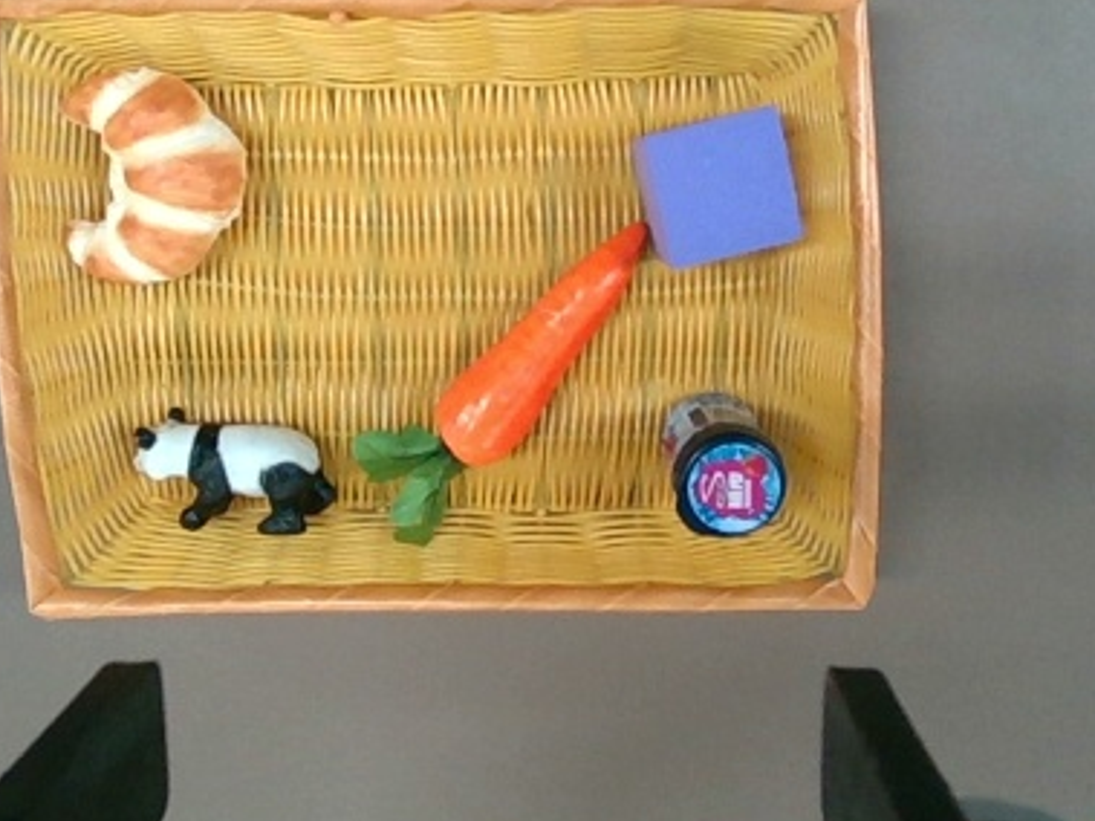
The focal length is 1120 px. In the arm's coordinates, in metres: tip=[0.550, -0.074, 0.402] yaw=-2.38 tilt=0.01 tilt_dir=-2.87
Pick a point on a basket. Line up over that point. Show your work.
Basket: at (434, 137)
Going straight down, the gripper lands at: (534, 371)
Gap right in the picture ≈ -0.046 m
Gap up in the picture ≈ 0.111 m
Picture right, in the arm's axes = (cos(yaw), sin(yaw)) = (cos(-2.38), sin(-2.38)) = (-0.724, -0.690)
Picture up, in the arm's axes = (-sin(yaw), cos(yaw)) = (0.690, -0.724)
Move = gap right · picture right + gap up · picture up = -0.046 · (-0.724, -0.690) + 0.111 · (0.690, -0.724) = (0.110, -0.049) m
New position = tip + move = (0.550, -0.074) + (0.110, -0.049) = (0.660, -0.123) m
Distance to move = √(0.110² + (-0.049)²) = 0.120 m
Lined up to begin with (within 0.02 m)? 0.120 ≥ 0.02, so no
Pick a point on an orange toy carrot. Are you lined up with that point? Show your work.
Orange toy carrot: at (486, 411)
Going straight down, the gripper lands at: (534, 371)
Gap right in the picture ≈ -0.022 m
Gap up in the picture ≈ -0.019 m
Picture right, in the arm's axes = (cos(yaw), sin(yaw)) = (cos(-2.38), sin(-2.38)) = (-0.724, -0.690)
Picture up, in the arm's axes = (-sin(yaw), cos(yaw)) = (0.690, -0.724)
Move = gap right · picture right + gap up · picture up = -0.022 · (-0.724, -0.690) + (-0.019) · (0.690, -0.724) = (0.003, 0.029) m
New position = tip + move = (0.550, -0.074) + (0.003, 0.029) = (0.553, -0.045) m
Distance to move = √(0.003² + 0.029²) = 0.029 m
Lined up (within 0.02 m)? 0.029 ≥ 0.02, so no
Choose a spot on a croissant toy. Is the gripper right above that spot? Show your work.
Croissant toy: at (180, 160)
Going straight down, the gripper lands at: (534, 371)
Gap right in the picture ≈ -0.156 m
Gap up in the picture ≈ 0.099 m
Picture right, in the arm's axes = (cos(yaw), sin(yaw)) = (cos(-2.38), sin(-2.38)) = (-0.724, -0.690)
Picture up, in the arm's axes = (-sin(yaw), cos(yaw)) = (0.690, -0.724)
Move = gap right · picture right + gap up · picture up = -0.156 · (-0.724, -0.690) + 0.099 · (0.690, -0.724) = (0.181, 0.036) m
New position = tip + move = (0.550, -0.074) + (0.181, 0.036) = (0.731, -0.038) m
Distance to move = √(0.181² + 0.036²) = 0.185 m
Lined up (within 0.02 m)? 0.185 ≥ 0.02, so no
